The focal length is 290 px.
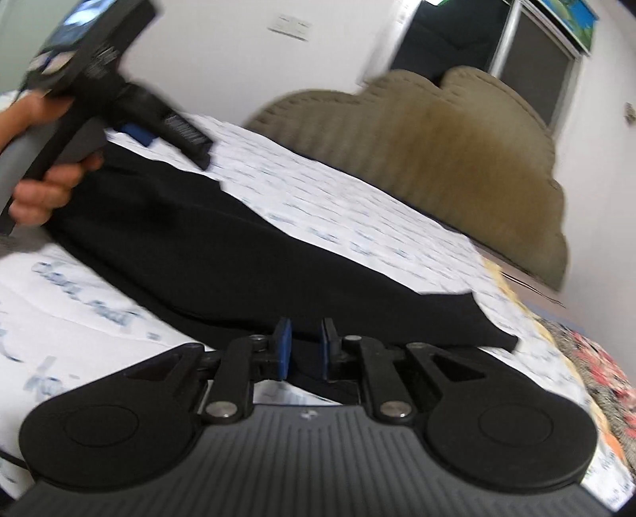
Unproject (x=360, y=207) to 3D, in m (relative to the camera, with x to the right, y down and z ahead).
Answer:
(0.108, -0.091, 0.605)

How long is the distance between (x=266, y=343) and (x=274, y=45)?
1.277 metres

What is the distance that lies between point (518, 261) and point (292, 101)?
1.460 metres

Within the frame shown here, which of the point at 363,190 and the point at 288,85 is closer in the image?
the point at 363,190

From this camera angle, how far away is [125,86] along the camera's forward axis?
0.137 metres

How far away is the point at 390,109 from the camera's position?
107.9cm

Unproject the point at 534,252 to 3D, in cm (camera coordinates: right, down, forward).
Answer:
(132.0, 0.5, 136.0)

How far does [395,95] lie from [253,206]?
3.242 ft

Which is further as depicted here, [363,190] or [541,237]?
[541,237]

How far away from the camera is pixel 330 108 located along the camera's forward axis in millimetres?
1088

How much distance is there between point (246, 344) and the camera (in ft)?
0.304

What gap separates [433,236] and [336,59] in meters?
0.853

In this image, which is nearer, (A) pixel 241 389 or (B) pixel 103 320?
(A) pixel 241 389

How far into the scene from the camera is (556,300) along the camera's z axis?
1110mm

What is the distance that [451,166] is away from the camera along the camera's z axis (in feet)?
3.848

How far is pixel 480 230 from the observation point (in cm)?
130.6

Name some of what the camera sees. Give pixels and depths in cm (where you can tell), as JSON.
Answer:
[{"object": "dark doorway", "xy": [445, 28], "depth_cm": 99.2}, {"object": "floral cloth", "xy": [596, 365]}]

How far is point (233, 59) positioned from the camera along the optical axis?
1.029 m
